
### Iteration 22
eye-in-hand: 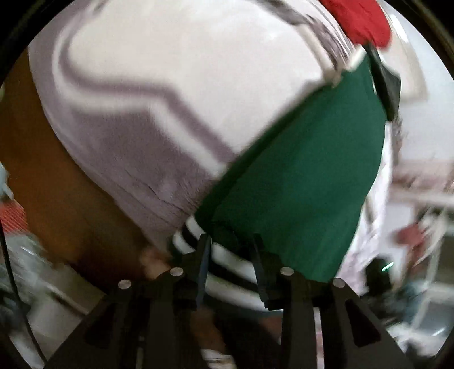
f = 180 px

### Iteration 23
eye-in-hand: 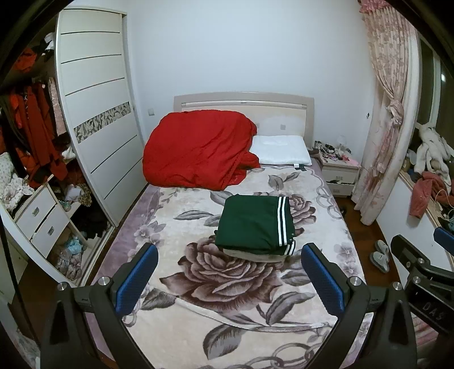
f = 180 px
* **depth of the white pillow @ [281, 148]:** 135.0 cm
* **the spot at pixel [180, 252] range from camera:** 74.6 cm
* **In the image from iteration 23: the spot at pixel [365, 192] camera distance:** 124.7 cm
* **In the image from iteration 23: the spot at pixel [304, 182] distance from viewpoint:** 113.4 cm
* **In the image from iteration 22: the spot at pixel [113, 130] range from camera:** 12.7 cm
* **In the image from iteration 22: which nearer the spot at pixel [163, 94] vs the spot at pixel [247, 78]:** The spot at pixel [163, 94]
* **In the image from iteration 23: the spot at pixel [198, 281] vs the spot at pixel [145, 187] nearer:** The spot at pixel [198, 281]
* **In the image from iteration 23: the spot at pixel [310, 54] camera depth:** 104.8 cm
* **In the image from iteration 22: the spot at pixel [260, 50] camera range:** 15.8 cm
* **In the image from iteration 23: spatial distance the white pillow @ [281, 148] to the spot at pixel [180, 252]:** 108.8 cm
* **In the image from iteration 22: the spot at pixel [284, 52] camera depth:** 17.7 cm
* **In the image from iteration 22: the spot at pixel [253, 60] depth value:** 15.5 cm
